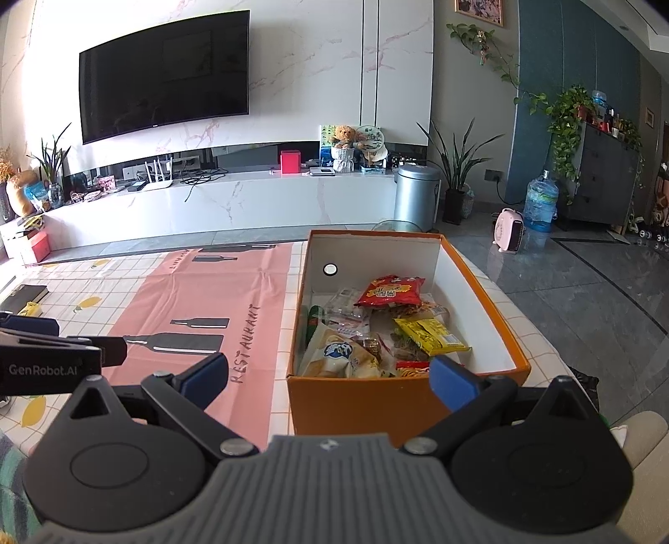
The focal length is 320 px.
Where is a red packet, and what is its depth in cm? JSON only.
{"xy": [391, 292], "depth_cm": 42.9}
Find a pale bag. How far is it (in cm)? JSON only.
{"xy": [338, 356], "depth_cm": 29.9}
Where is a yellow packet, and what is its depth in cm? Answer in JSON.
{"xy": [430, 336], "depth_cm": 35.6}
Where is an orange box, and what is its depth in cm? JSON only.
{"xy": [376, 402], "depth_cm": 23.9}
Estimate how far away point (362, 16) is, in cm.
141.0
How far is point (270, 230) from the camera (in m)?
1.799
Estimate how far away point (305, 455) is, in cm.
5.3
